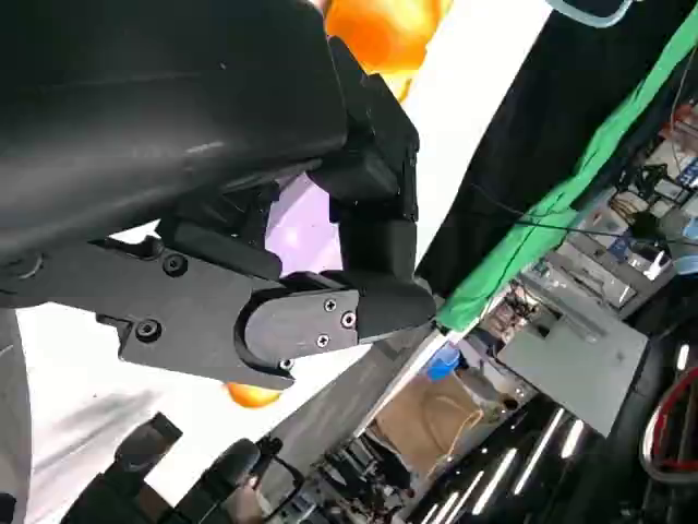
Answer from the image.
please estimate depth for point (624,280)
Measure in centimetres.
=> That's 448.3cm.
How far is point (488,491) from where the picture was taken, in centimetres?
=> Roughly 396.7cm.
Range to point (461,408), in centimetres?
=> Approximately 140.3cm.
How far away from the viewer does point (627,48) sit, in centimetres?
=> It's about 58.4cm away.
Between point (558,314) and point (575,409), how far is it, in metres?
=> 0.338m or so.
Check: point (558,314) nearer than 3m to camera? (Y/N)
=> Y
